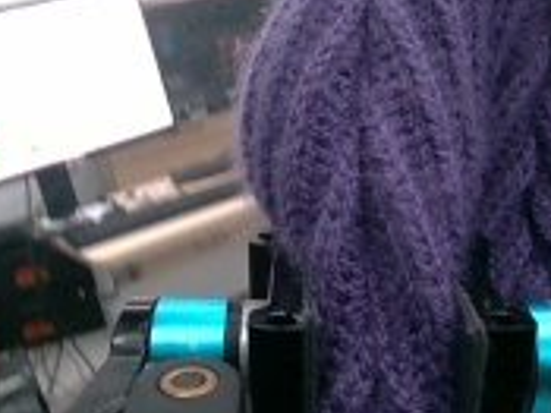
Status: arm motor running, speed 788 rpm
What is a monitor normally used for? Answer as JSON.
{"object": "monitor", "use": "displaying images and text from a computer"}

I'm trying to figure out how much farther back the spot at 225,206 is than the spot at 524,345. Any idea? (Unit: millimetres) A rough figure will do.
Approximately 1446 millimetres

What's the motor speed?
788 rpm

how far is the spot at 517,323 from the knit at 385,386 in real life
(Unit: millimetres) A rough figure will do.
Approximately 18 millimetres

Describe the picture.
A black gripper with bright blue parts holds a purple ribbed knit fabric, with a bright screen and a blurry indoor workspace behind it.

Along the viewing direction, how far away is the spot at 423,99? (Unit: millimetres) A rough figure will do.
Approximately 91 millimetres

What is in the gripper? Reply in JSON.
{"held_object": "purple knitted item"}

